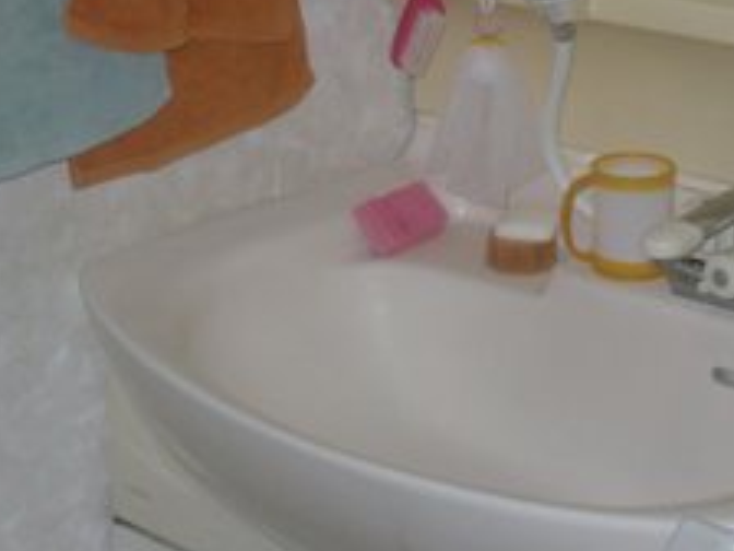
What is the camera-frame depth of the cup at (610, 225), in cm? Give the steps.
Opposite edges: (617, 152), (617, 281)
Physical size parallel to the image plane: about 11.3 cm
Size in the image = 281 - 152 = 129 px
Focal length: about 2120 px
Depth = focal length * physical size / size in the image = 2120 * 11.3 / 129 = 185.7 cm
